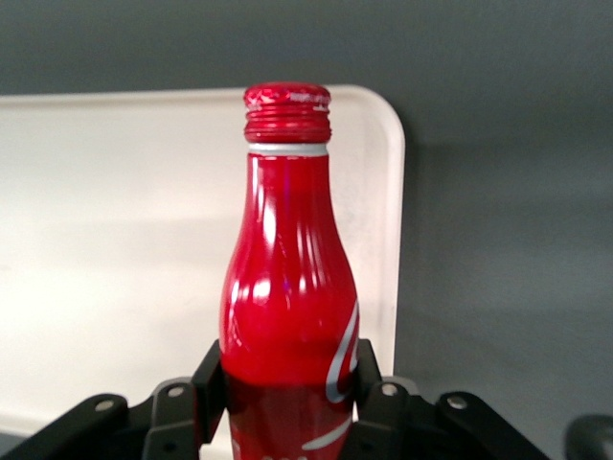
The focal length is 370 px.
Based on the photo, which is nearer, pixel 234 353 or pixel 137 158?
pixel 234 353

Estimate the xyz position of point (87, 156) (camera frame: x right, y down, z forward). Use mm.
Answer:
(-159, -53, 262)

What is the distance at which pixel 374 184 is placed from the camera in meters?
0.228

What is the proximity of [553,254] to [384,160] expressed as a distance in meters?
0.114

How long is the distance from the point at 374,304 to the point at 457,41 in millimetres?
165

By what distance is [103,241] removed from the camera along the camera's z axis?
0.876 ft

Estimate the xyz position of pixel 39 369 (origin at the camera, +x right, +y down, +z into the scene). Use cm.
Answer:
(-21.8, 11.2, 29.4)

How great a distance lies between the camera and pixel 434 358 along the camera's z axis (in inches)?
9.36

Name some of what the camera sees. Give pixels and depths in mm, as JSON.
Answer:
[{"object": "tray", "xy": [115, 240], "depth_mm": 265}]

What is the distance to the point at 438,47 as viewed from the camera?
0.705 feet

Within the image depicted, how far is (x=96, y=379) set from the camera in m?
0.284

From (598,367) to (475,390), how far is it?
72mm

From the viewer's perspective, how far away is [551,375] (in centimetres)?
22.6

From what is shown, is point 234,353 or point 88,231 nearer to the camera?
point 234,353

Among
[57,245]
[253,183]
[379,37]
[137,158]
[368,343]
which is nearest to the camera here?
[253,183]

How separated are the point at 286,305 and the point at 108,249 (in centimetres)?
20.9

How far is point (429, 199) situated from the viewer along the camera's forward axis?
226 mm

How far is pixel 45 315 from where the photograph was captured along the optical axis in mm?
285
